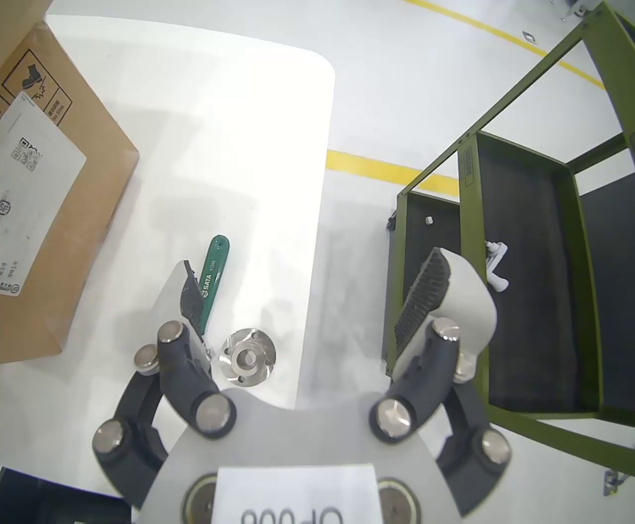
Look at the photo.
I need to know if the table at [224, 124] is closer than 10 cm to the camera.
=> nope
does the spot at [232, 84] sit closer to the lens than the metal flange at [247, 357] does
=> nope
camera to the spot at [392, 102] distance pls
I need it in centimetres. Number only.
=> 119.1
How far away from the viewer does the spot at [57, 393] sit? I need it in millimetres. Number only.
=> 218
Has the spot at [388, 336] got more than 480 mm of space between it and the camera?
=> yep
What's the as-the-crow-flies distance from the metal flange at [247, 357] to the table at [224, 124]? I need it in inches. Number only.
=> 11.4
